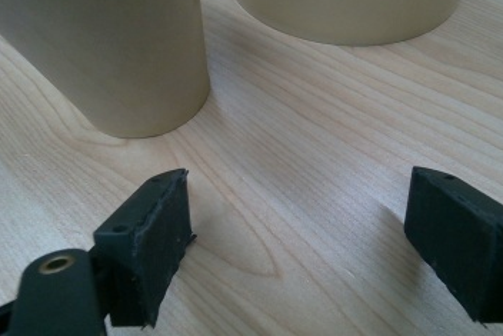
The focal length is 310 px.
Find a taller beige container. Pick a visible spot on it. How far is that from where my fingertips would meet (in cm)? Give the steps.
Where the fingertips would meet: pixel (295, 188), depth ≈ 11.2 cm
Taller beige container: pixel (335, 17), depth ≈ 13.6 cm
Ahead = object depth − fingertip depth = 13.6 − 11.2 = 2.4 cm
Right of the fingertips ≈ 2.0 cm
Down from the fingertips ≈ -7.3 cm
Straight-line distance = √(ahead² + right² + down²) = √(2.4² + 2.0² + (-7.3)²) = 7.9 cm
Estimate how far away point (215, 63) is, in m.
0.14
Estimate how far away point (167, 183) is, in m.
0.08
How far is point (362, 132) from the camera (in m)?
0.12
